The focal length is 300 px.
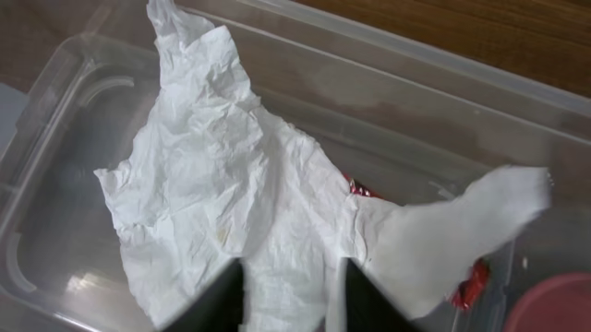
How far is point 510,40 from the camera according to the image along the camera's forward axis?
0.212m

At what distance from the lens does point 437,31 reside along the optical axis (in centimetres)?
21.4

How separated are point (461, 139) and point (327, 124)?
0.090m

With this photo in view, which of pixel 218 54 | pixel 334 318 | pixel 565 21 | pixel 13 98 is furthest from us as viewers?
pixel 565 21

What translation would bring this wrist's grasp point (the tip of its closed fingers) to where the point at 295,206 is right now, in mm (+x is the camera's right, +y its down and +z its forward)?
(0, -12, 69)

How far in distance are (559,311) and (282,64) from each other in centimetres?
22.9

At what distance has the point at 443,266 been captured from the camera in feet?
0.510

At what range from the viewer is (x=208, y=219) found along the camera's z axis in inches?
5.98

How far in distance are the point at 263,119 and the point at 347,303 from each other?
101 mm

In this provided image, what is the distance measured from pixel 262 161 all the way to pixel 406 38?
14.4cm

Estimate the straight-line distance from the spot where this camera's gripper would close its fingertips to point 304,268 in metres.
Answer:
0.064

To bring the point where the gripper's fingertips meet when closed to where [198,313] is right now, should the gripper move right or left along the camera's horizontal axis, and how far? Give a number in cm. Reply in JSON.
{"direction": "left", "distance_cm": 1.9}

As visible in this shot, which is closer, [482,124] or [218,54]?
[218,54]

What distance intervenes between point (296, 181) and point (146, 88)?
0.127m

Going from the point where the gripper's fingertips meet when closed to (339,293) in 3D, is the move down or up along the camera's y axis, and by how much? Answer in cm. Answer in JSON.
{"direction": "down", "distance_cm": 3.2}

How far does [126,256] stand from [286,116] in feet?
0.432

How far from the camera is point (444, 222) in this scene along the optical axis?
0.161 metres

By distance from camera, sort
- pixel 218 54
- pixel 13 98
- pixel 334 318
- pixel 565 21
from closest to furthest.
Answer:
pixel 218 54, pixel 334 318, pixel 13 98, pixel 565 21

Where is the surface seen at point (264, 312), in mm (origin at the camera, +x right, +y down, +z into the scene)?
(-15, 71, 146)

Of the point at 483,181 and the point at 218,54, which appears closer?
the point at 218,54

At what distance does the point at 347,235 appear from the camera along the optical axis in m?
0.160

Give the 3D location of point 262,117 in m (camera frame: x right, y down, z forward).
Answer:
(-0.017, -0.026, 0.156)

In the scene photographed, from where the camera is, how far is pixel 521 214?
5.84 inches

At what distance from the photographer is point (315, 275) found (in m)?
0.156

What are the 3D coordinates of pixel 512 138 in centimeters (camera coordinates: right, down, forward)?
(14.6, -1.9, 19.9)

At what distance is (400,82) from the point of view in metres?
0.207

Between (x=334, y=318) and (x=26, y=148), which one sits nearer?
(x=334, y=318)
